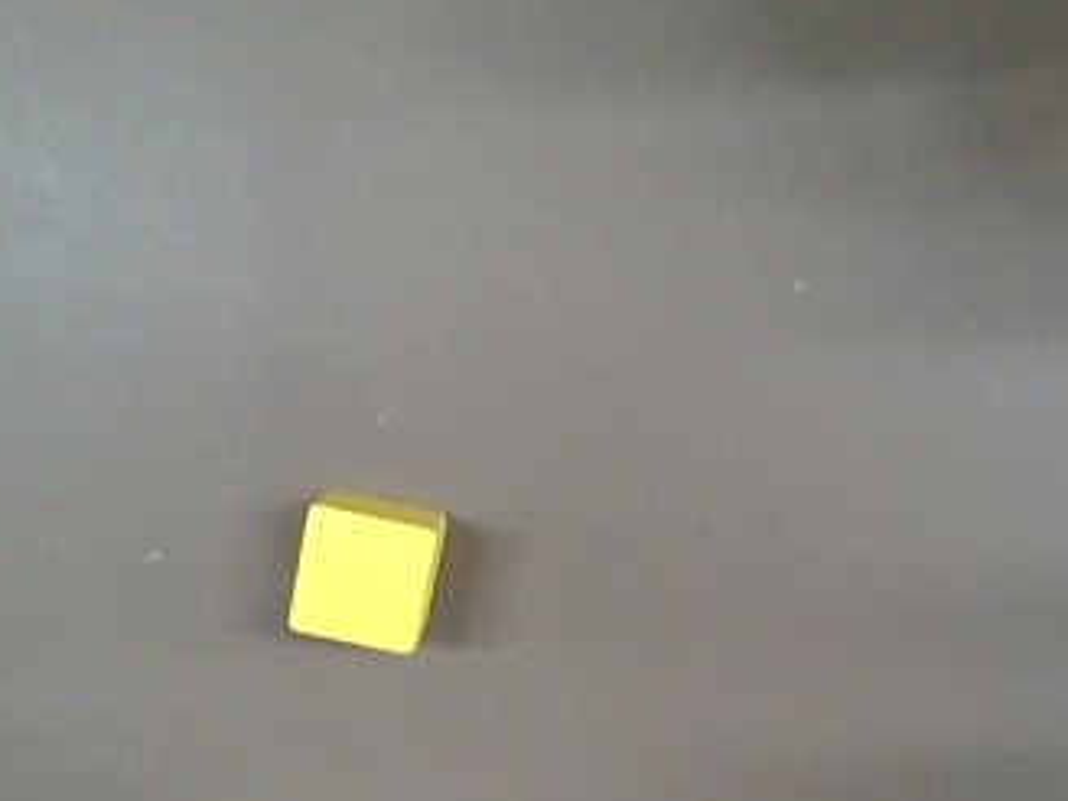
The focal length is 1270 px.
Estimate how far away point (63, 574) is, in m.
0.53
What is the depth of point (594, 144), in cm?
48.7
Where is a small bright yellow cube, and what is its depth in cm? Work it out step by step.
Pixel: (372, 548)
Endpoints: (351, 644), (381, 501)
Apparent size = √((381 − 351)² + (644 − 501)²) = 146 px
Physical size ≈ 5.6 cm
Distance = focal length × physical size ÷ apparent size = 1270 × 5.6 ÷ 146 = 48.7 cm
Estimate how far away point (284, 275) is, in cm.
50.0
